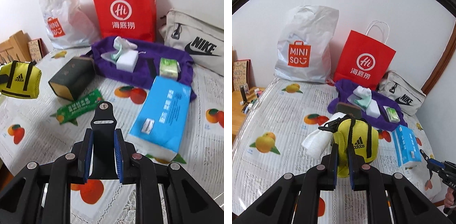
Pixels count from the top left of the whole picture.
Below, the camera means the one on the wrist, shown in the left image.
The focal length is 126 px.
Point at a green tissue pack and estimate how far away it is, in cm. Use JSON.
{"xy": [168, 68], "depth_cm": 31.4}
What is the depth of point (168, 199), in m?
0.046
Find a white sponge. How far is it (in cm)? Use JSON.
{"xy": [126, 61], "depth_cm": 34.6}
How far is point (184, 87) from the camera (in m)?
0.223
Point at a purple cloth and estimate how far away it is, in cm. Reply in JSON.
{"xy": [141, 63], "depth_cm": 38.1}
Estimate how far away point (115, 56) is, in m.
0.367
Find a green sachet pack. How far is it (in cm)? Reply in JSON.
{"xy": [80, 108], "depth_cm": 30.9}
